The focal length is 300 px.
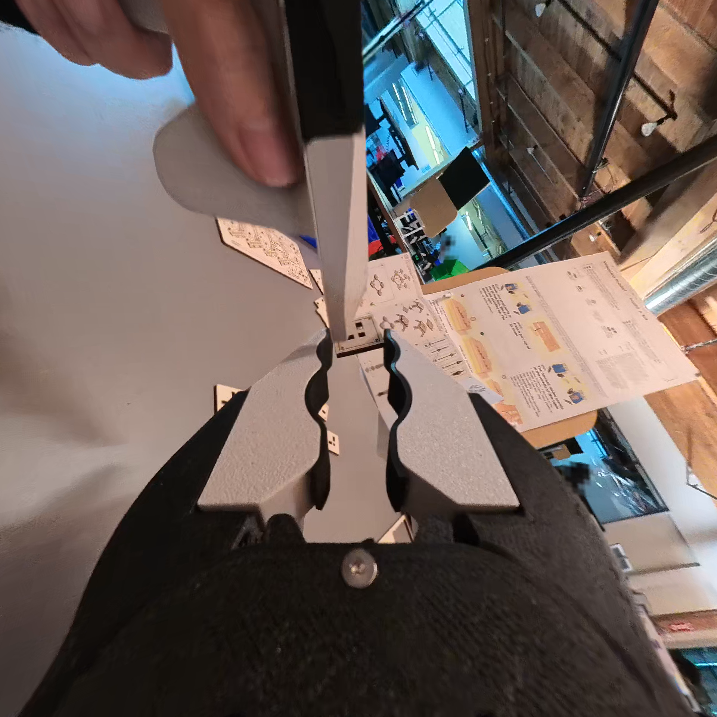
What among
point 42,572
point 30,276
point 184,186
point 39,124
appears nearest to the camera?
point 184,186

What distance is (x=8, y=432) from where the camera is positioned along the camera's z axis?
130 millimetres

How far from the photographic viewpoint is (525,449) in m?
0.075

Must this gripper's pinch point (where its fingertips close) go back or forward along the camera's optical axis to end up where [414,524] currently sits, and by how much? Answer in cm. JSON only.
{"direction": "forward", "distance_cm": 24.0}

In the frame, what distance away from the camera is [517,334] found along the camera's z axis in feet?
1.781

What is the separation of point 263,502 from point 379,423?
0.410 m

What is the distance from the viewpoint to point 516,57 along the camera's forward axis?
15.047 feet

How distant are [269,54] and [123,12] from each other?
56 mm

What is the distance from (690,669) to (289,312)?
6.310m

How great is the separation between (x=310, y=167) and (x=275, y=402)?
6.4 centimetres

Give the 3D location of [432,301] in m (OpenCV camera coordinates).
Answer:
(0.142, -0.109, 0.577)

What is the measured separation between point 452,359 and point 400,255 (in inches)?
8.65

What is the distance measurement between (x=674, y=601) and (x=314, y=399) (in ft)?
25.999

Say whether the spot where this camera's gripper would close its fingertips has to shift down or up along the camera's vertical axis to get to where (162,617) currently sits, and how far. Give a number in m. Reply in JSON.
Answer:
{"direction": "down", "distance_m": 0.052}

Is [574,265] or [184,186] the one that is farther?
[574,265]

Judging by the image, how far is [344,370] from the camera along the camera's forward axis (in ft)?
1.441

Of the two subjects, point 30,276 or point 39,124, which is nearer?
point 30,276

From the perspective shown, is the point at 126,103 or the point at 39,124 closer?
the point at 39,124

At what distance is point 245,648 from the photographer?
0.041 meters

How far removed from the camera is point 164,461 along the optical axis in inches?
7.02

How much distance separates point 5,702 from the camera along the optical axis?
10.2 cm

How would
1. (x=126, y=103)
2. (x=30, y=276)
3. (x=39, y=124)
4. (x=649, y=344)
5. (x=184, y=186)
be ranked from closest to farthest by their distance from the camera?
(x=184, y=186) → (x=30, y=276) → (x=39, y=124) → (x=126, y=103) → (x=649, y=344)

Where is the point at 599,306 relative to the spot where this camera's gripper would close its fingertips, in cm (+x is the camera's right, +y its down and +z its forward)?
(45.8, -8.5, 41.9)

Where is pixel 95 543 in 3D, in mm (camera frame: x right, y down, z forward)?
(-120, 85, 138)

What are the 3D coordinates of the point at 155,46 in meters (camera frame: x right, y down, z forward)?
(-0.066, -0.101, 0.097)

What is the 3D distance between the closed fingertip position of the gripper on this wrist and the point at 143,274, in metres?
0.181

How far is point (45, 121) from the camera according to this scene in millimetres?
211
